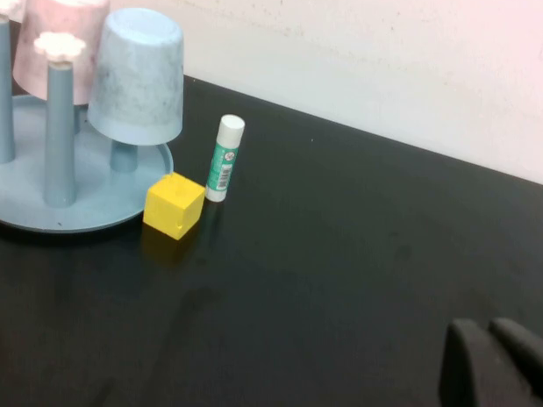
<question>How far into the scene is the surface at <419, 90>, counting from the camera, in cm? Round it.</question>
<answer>The camera is 54 cm from the surface at <419, 90>.</answer>
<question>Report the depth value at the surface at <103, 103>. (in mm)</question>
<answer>Close to 353 mm.</answer>
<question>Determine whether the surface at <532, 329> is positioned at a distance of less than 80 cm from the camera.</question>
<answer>Yes.</answer>
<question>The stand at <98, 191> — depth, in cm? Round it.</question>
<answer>I'd say 39 cm.</answer>
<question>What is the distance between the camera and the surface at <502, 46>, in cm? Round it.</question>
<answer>Close to 51 cm.</answer>
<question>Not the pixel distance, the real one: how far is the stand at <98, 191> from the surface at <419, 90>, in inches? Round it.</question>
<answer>It's about 13 in.</answer>
